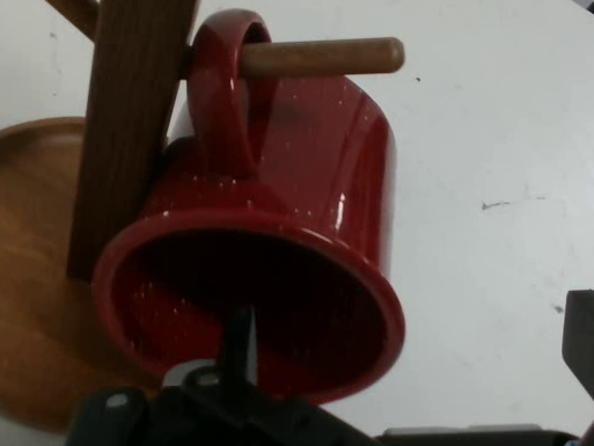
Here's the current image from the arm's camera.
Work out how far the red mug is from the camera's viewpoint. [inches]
That's 7.8 in.

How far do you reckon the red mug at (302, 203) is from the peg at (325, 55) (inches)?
Roughly 1.6 in in a straight line.

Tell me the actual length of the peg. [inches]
I'd say 1.8 in.

